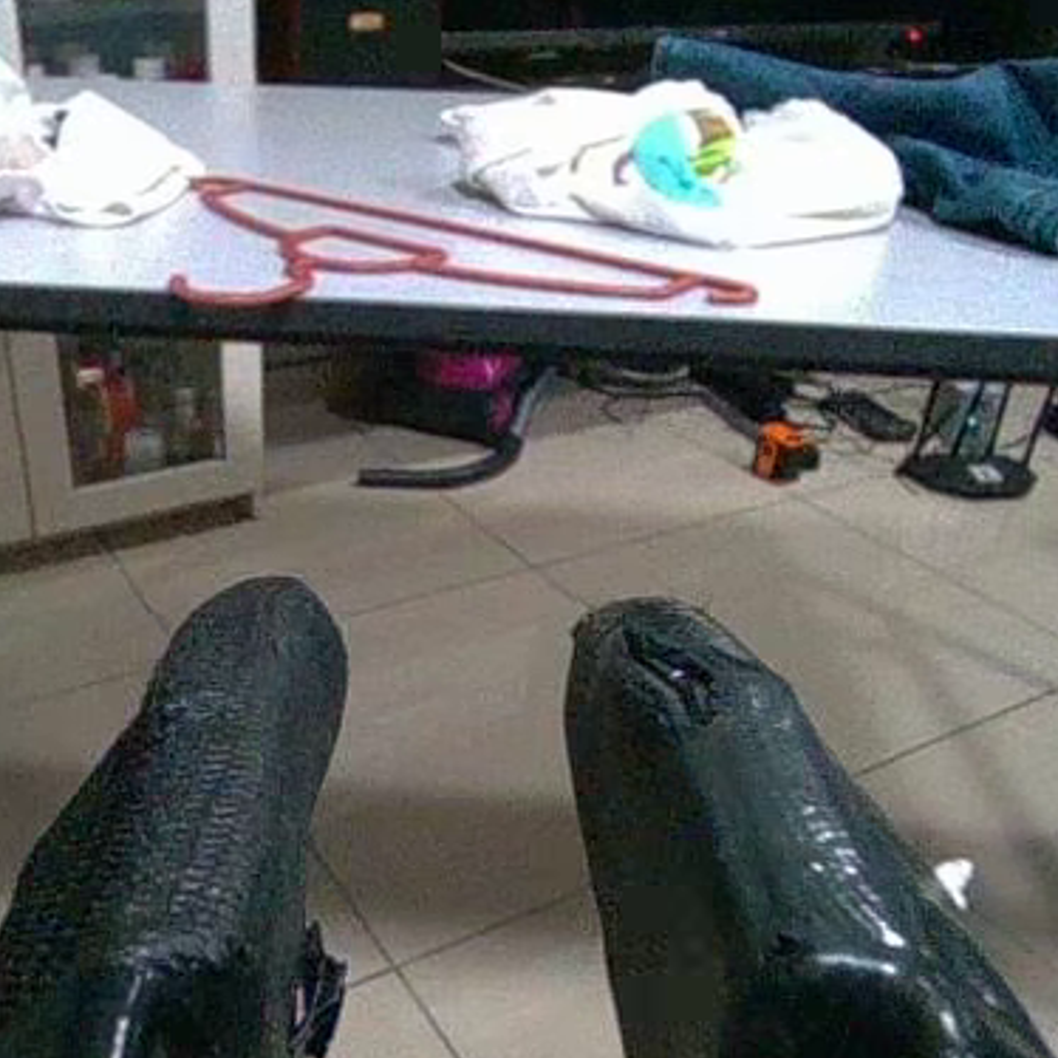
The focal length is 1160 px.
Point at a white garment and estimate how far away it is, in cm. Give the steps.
Position in the image: (550, 151)
Opposite edges: (449, 126), (900, 192)
Span in the image = √((900 − 449)² + (192 − 126)²) = 456 px
Actual span ≈ 27.0 cm
Depth = focal length × actual span ÷ span in the image = 1160 × 27.0 ÷ 456 = 68.7 cm
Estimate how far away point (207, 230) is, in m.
0.635
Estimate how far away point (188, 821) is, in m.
0.065
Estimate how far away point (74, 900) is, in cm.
6.2
